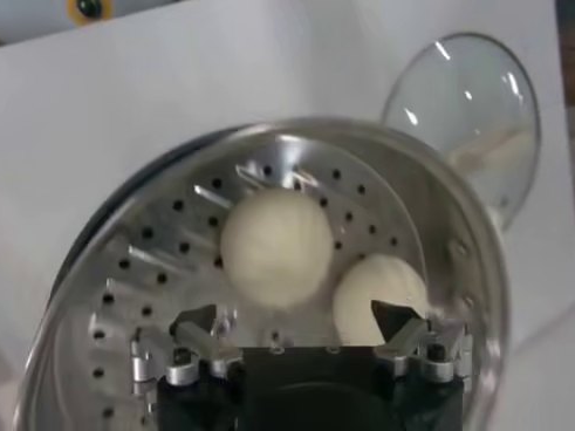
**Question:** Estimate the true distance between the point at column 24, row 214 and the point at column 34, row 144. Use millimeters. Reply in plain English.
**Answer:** Somewhere around 62 millimetres.

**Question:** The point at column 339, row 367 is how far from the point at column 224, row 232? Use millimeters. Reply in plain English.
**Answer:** Straight line: 119 millimetres.

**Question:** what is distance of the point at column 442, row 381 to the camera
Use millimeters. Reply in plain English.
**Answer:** Its depth is about 150 millimetres.

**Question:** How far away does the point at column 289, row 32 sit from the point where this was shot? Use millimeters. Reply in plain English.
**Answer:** Roughly 412 millimetres from the viewpoint.

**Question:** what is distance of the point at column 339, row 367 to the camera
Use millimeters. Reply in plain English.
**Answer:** Roughly 152 millimetres.

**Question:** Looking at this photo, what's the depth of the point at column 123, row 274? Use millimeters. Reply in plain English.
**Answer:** Close to 231 millimetres.

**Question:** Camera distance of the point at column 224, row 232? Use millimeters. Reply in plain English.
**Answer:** Depth: 243 millimetres.

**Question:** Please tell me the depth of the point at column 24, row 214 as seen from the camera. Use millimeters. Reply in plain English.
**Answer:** Approximately 332 millimetres.

